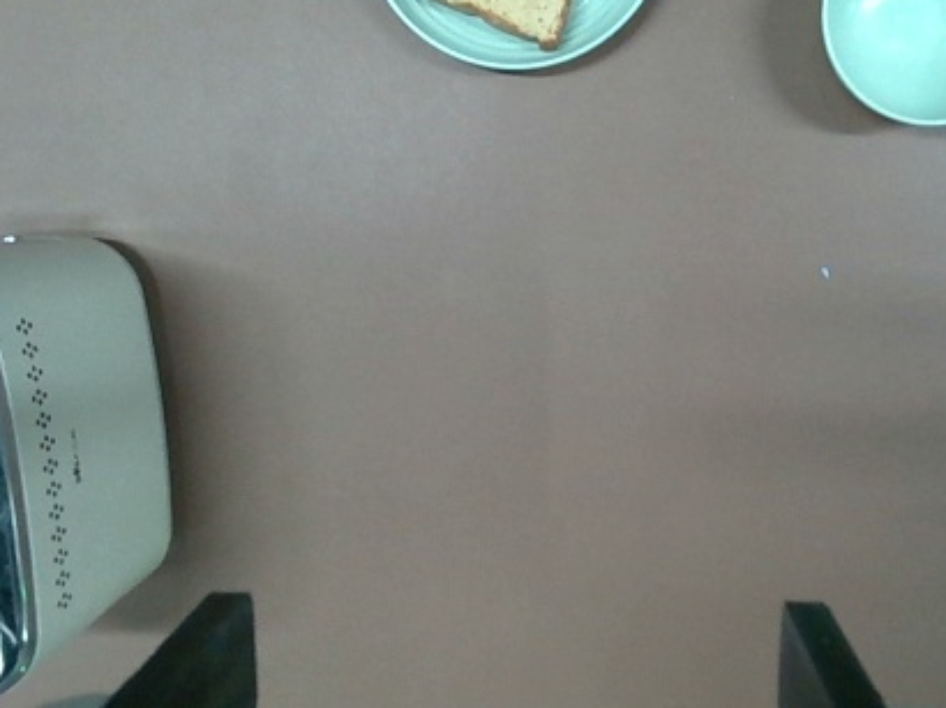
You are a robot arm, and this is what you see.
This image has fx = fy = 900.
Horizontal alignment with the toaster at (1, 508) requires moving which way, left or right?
left

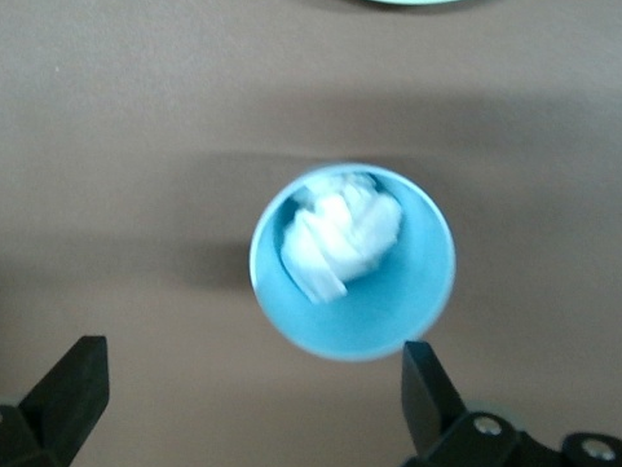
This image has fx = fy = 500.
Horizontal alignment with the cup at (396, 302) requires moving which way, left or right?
right

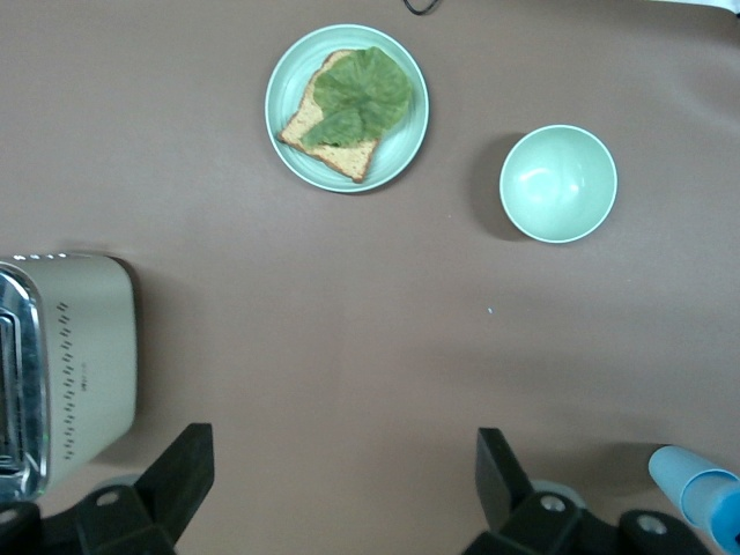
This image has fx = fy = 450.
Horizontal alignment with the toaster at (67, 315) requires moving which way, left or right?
left

